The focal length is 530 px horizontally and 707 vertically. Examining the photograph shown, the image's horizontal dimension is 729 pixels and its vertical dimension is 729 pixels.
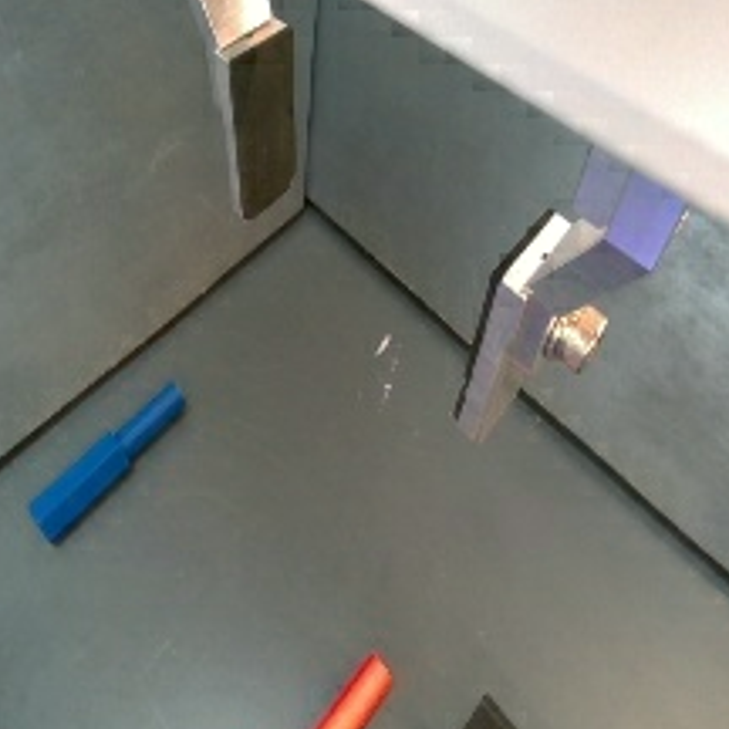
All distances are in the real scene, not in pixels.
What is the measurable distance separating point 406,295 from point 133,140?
0.210 m

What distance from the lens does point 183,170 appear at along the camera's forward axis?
1.228ft

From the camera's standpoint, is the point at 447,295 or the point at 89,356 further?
the point at 447,295

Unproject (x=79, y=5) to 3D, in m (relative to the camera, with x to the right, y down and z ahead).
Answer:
(-0.182, -0.172, 0.329)

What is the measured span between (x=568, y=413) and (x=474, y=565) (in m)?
0.102

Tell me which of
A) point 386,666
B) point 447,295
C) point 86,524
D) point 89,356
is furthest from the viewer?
point 447,295

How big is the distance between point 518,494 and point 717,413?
114 millimetres

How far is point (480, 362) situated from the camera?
0.409ft

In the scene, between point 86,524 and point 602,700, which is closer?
point 602,700

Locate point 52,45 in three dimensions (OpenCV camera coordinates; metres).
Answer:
(-0.195, -0.150, 0.321)

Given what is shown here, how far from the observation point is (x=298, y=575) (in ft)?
0.971

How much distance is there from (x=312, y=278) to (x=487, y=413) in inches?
11.50

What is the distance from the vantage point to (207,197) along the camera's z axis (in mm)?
386

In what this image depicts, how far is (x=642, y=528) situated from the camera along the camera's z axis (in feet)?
1.065

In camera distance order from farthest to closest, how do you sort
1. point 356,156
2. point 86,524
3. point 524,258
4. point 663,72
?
point 356,156 → point 86,524 → point 524,258 → point 663,72

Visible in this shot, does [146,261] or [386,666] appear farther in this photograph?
[146,261]

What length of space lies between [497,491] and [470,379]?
0.216 meters

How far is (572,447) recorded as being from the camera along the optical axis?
1.145ft

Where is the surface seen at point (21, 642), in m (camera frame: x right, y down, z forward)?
(-0.185, 0.113, 0.267)

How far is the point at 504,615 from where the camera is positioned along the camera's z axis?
0.961ft

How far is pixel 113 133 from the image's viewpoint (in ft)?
1.130

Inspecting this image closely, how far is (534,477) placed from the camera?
336mm
